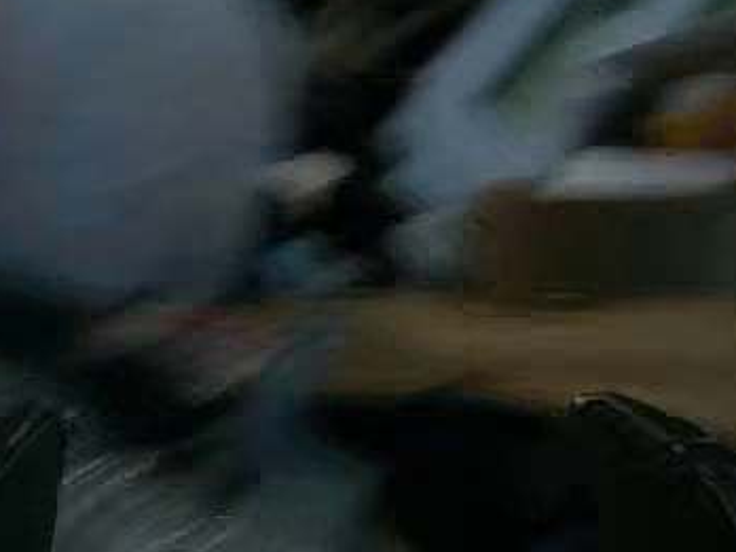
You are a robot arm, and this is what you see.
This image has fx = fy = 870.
The distance between the lens and the surface at (500, 117) is 32.5 cm.
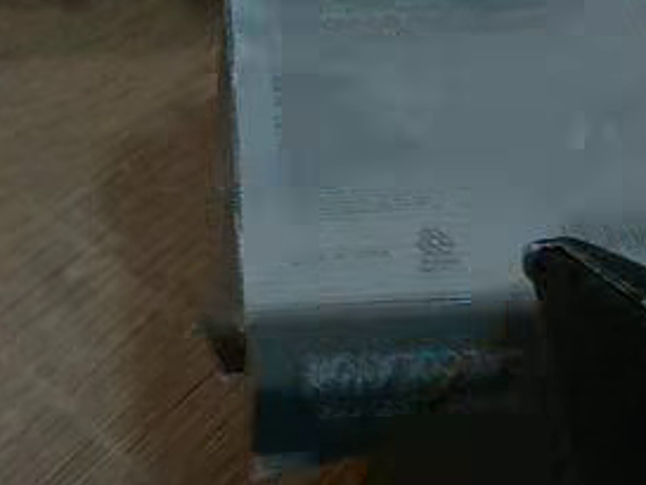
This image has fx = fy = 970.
The distance between the lens and the surface at (131, 479) is 15.8 cm.
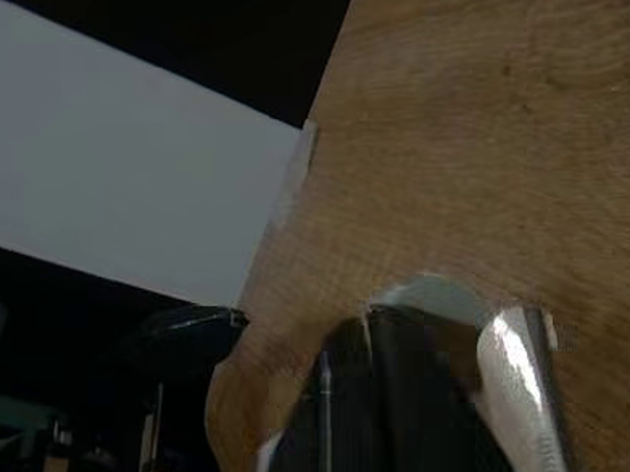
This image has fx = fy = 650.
The distance between the lens and the surface at (522, 401) is 9.7 cm.
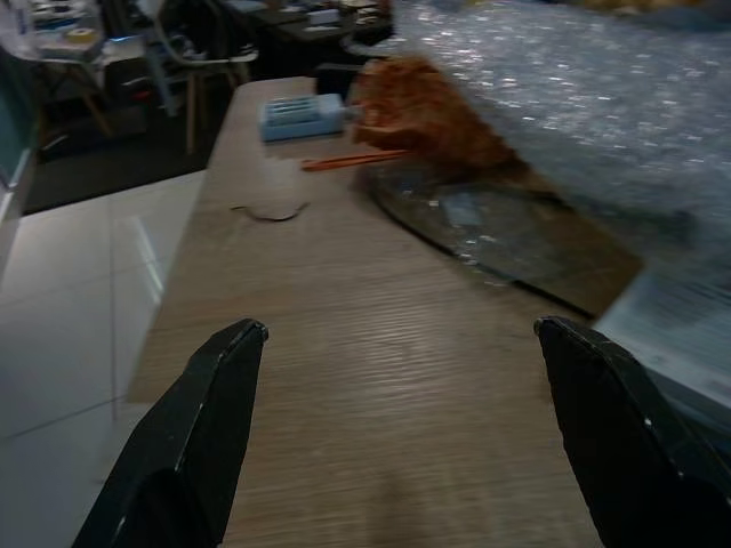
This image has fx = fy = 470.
The distance between the lens and the surface at (593, 451) is 8.5 cm.
